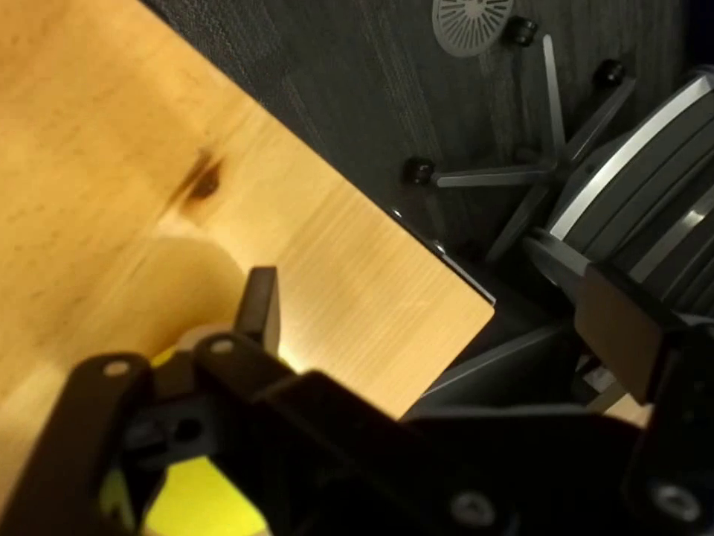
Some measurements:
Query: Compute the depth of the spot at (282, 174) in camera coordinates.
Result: Maybe 17.4 cm.
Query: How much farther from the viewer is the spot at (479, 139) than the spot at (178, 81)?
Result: The spot at (479, 139) is farther by 95.8 cm.
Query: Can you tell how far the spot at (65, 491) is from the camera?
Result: That's 7.4 cm.
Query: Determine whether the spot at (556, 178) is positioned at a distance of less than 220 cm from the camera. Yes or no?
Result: yes
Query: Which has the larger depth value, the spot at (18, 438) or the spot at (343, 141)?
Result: My answer is the spot at (343, 141).
